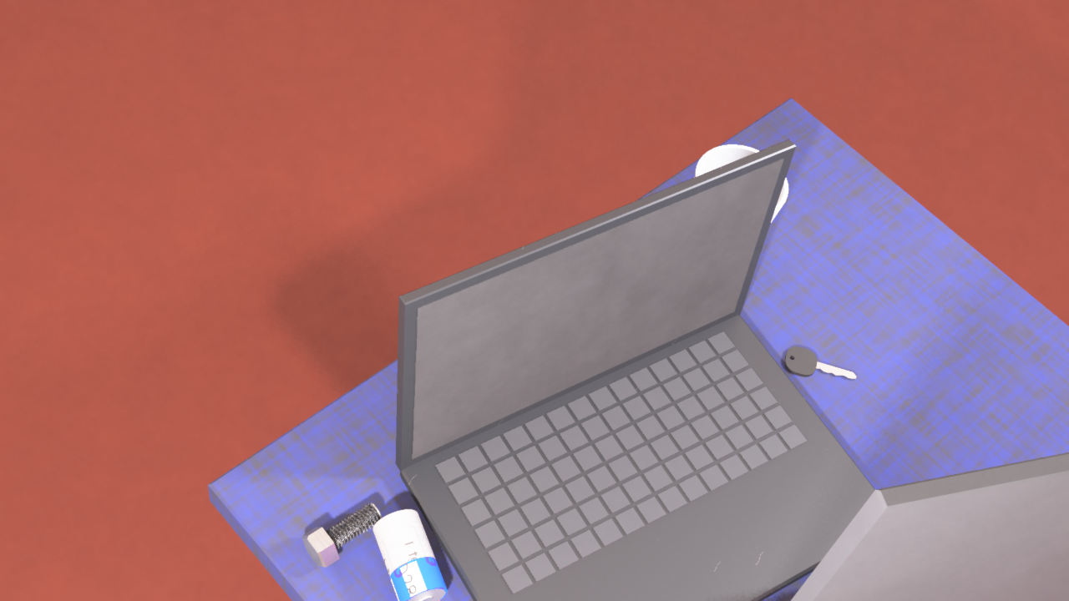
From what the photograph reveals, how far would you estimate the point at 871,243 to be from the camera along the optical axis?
45.82 inches

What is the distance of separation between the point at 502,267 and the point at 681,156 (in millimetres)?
1251

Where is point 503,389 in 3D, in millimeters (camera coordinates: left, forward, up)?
(22, 960, -64)

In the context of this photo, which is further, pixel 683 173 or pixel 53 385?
pixel 53 385

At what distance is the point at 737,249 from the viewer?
1002 mm

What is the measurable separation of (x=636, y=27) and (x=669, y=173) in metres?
0.31

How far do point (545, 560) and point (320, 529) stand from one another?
0.517ft

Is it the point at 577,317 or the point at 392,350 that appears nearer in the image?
the point at 577,317

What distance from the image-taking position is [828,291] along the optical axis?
3.697 feet

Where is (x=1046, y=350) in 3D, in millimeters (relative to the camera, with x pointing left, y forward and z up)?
(-429, 1124, -42)

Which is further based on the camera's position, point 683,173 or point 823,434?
point 683,173

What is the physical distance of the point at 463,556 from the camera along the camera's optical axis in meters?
0.93

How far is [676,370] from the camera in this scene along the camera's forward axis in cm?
104.6

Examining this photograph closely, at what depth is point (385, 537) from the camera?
3.005 feet

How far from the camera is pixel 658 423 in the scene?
101.5cm

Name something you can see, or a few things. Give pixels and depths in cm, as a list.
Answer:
- bolt (339,535): 92.1 cm
- battery (409,558): 90.4 cm

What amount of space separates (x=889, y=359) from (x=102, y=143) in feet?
4.11

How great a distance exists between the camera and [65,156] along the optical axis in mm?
1895
